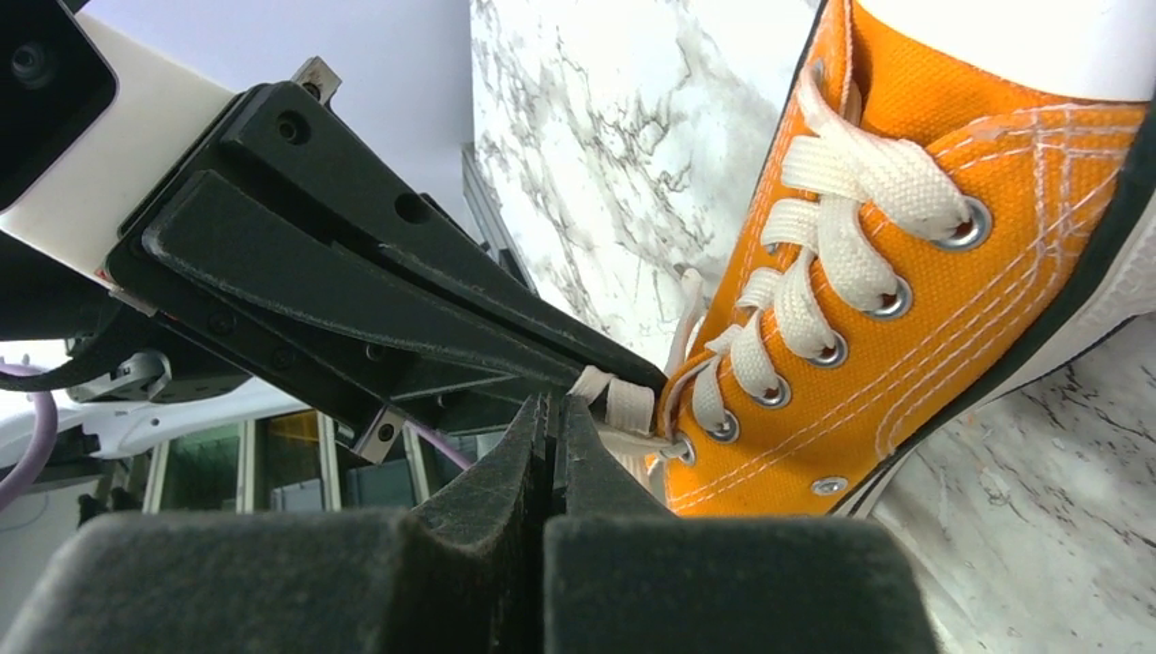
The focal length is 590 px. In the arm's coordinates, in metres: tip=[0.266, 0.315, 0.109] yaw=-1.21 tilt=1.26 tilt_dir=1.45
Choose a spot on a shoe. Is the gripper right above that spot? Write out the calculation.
Shoe: pixel (945, 258)
Where the gripper would land: (858, 347)
Gap right in the picture ≈ 0.058 m
Gap up in the picture ≈ 0.049 m
Picture right, in the arm's axes = (cos(yaw), sin(yaw)) = (cos(-1.21), sin(-1.21)) = (0.353, -0.936)
Picture up, in the arm's axes = (-sin(yaw), cos(yaw)) = (0.936, 0.353)
Move = gap right × picture right + gap up × picture up = 0.058 × (0.353, -0.936) + 0.049 × (0.936, 0.353) = (0.066, -0.037) m
Target = tip + move = (0.266, 0.315) + (0.066, -0.037) = (0.332, 0.278) m
Length of the move = √(0.066² + (-0.037)²) = 0.076 m
Lined up (within 0.02 m)? 0.076 ≥ 0.02, so no
